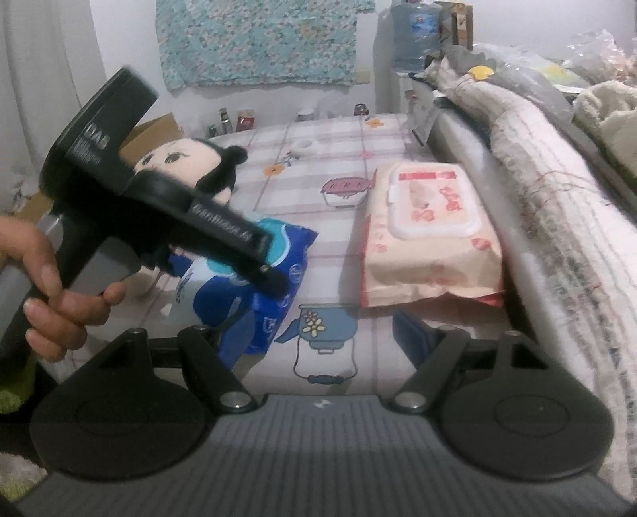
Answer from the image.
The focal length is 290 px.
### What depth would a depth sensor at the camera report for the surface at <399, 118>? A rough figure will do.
544 mm

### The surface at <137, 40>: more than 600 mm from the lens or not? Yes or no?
yes

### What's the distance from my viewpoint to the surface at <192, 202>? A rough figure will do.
133 mm

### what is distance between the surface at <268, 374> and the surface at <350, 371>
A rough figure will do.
63 mm

